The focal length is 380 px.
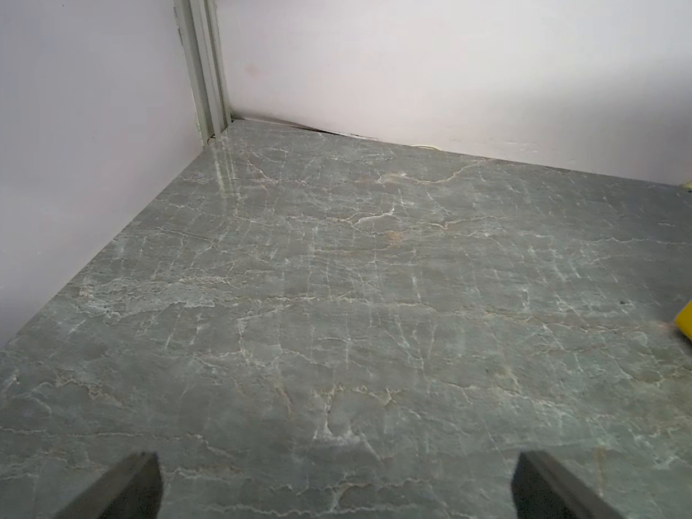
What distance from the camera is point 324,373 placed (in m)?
0.225

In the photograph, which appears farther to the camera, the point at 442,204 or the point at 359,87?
the point at 359,87

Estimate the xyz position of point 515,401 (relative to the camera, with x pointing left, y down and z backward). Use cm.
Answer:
(-9.6, 7.5, -21.9)

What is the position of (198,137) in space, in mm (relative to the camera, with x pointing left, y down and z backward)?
(171, -132, -427)

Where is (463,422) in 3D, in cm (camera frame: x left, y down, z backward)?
(-6.3, 8.3, -20.9)

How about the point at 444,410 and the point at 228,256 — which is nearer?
the point at 444,410

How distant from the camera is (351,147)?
422mm

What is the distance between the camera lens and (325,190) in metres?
0.360

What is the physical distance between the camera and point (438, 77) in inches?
15.71

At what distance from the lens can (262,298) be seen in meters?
0.263

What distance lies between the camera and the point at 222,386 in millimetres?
217

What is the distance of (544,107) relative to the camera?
15.63 inches

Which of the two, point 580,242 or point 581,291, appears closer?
point 581,291

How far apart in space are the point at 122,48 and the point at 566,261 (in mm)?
402

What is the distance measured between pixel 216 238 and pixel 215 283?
0.049m

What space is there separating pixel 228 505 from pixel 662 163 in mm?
492

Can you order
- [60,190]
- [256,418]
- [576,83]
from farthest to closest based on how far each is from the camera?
[576,83], [60,190], [256,418]

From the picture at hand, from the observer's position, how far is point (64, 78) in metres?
0.266

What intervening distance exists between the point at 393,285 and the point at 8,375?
0.817 feet

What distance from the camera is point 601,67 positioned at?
1.208 ft

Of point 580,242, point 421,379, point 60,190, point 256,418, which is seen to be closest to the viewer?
point 256,418

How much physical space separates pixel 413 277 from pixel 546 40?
261 millimetres

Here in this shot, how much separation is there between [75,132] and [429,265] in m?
0.289
